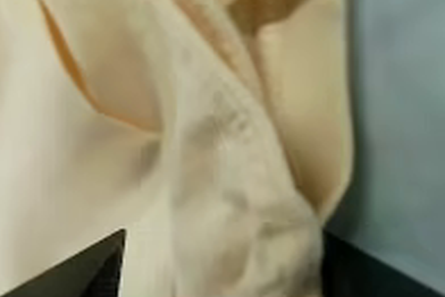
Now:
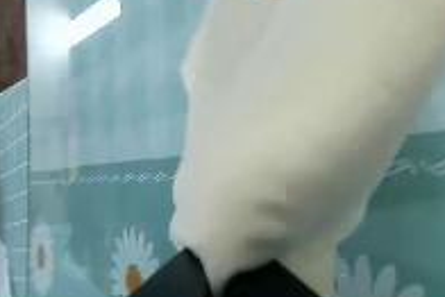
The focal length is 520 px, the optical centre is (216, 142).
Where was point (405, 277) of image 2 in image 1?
out of view
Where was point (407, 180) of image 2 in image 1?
out of view
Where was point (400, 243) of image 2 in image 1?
out of view
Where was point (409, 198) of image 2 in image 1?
out of view
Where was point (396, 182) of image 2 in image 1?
out of view
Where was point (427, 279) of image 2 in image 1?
out of view
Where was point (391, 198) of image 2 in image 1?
out of view
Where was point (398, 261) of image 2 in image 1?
out of view
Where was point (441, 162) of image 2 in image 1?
out of view
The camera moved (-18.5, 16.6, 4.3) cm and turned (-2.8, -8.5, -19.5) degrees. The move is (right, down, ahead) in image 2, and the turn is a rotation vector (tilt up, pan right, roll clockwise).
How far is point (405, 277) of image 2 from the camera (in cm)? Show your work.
In image 1: out of view, so can't triangulate
Depth by eye ≈ 28.5 cm
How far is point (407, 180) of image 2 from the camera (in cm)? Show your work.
In image 1: out of view, so can't triangulate
Depth by eye ≈ 28.3 cm
